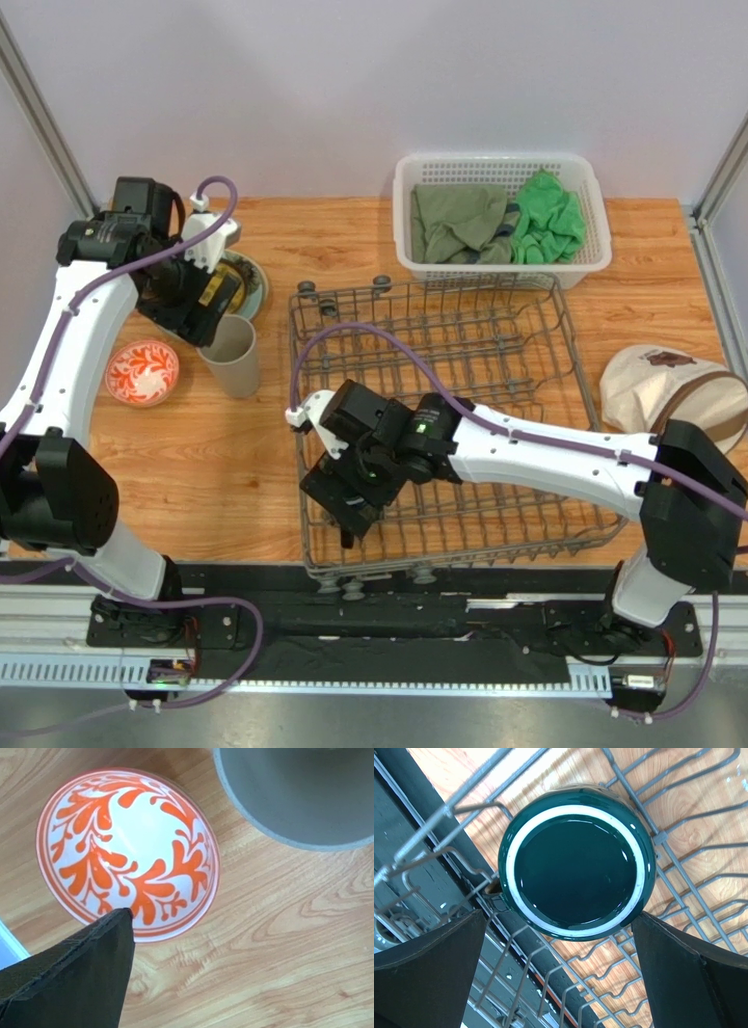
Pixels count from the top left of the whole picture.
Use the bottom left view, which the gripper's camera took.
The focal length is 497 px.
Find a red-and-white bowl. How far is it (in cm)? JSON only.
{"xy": [127, 853], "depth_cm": 34.6}
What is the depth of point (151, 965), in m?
0.404
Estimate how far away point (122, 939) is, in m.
0.135
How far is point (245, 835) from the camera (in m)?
0.346
